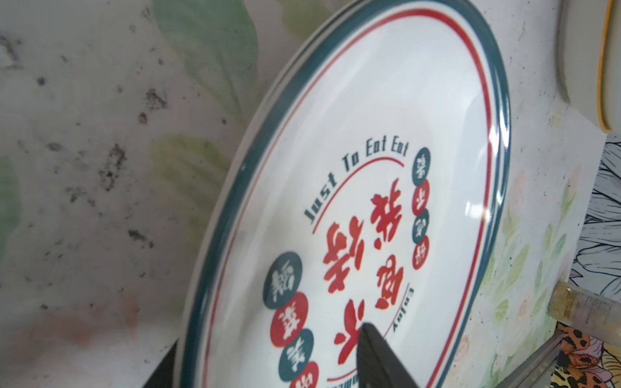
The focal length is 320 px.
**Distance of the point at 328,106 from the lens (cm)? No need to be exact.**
about 11 centimetres

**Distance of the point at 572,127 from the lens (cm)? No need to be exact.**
about 37 centimetres

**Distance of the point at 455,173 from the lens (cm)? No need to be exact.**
about 19 centimetres

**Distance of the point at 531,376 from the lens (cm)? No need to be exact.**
about 49 centimetres

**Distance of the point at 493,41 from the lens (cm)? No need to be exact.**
about 16 centimetres

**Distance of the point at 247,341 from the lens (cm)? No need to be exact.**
about 11 centimetres

